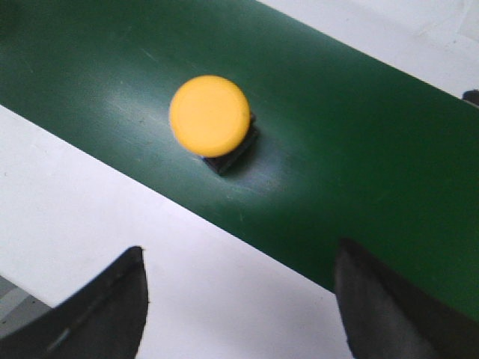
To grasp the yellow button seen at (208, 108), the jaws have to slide left.
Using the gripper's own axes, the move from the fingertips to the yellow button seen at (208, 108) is 1.5 cm to the left, 4.0 cm up and 6.5 cm forward.
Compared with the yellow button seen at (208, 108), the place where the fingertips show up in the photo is lower.
